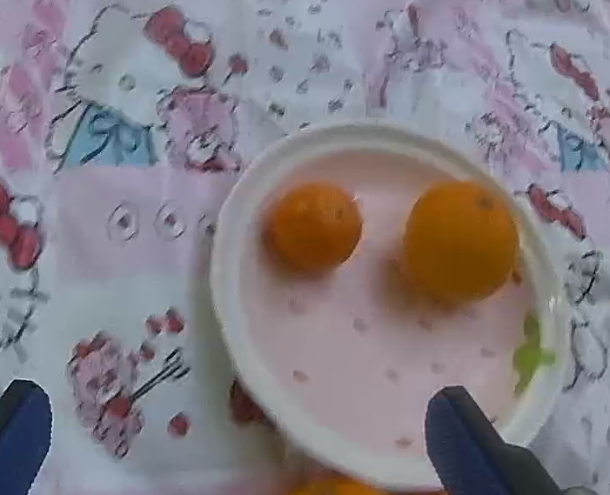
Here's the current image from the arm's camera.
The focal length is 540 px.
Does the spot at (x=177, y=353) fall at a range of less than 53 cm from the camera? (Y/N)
Y.
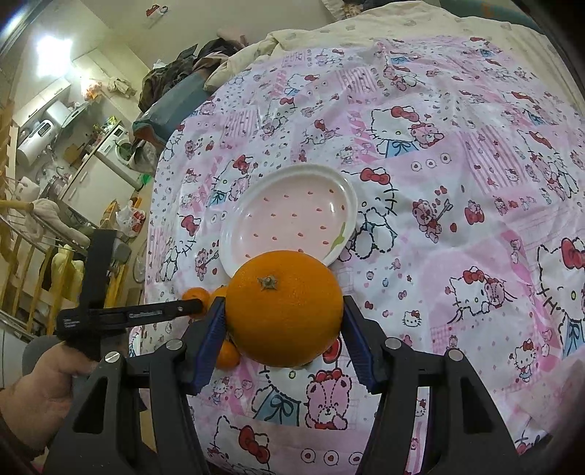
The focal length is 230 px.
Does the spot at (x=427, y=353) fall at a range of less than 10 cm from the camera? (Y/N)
Y.
